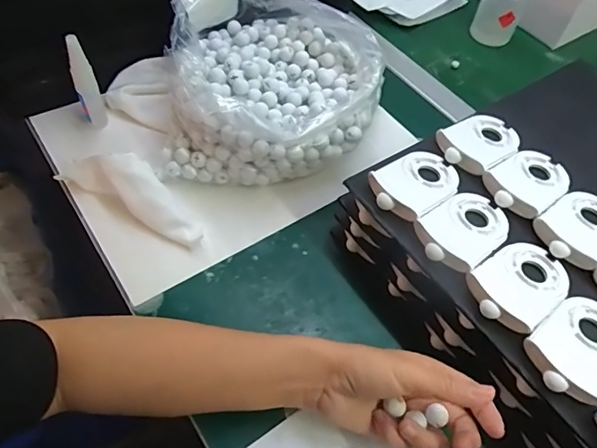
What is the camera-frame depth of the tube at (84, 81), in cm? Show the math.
Opposite edges: (67, 34), (101, 128)
Physical size across the view: about 10.8 cm
Size in pixels = sqrt((101 - 67)^2 + (128 - 34)^2) = 100 px
Focal length: about 480 px
Distance = focal length * physical size / size in pixels = 480 * 10.8 / 100 = 51.8 cm
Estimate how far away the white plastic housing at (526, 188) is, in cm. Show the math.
Opposite edges: (498, 205), (561, 165)
Physical size across the view: about 6.9 cm
Size in pixels = sqrt((561 - 498)^2 + (205 - 165)^2) = 75 px
Distance = focal length * physical size / size in pixels = 480 * 6.9 / 75 = 44.2 cm
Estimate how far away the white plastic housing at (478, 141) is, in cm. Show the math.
Opposite edges: (446, 160), (511, 127)
Physical size across the view: about 7.1 cm
Size in pixels = sqrt((511 - 446)^2 + (160 - 127)^2) = 73 px
Distance = focal length * physical size / size in pixels = 480 * 7.1 / 73 = 46.7 cm
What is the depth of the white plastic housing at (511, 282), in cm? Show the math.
Opposite edges: (483, 316), (547, 252)
Physical size across the view: about 7.1 cm
Size in pixels = sqrt((547 - 483)^2 + (316 - 252)^2) = 91 px
Distance = focal length * physical size / size in pixels = 480 * 7.1 / 91 = 37.5 cm
